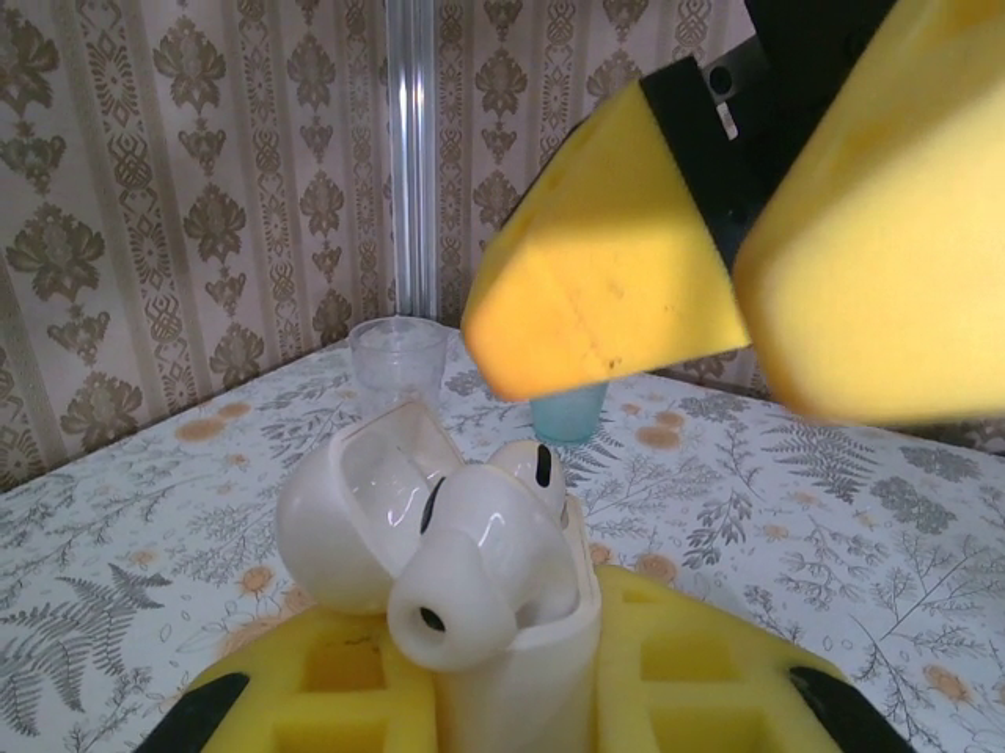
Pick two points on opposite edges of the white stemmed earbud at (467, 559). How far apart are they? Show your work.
True size: about 1.8 cm
Edges: (431, 494), (511, 639)
Apparent size = sqrt((511 - 431)^2 + (639 - 494)^2) = 166 px
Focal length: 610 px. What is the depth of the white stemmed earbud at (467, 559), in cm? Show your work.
Depth = focal length * true size / apparent size = 610 * 1.8 / 166 = 6.6 cm
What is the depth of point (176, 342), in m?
0.565
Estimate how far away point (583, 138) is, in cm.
11.5
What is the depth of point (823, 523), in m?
0.454
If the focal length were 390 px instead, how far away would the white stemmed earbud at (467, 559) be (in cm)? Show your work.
Depth = focal length * true size / apparent size = 390 * 1.8 / 166 = 4.2 cm
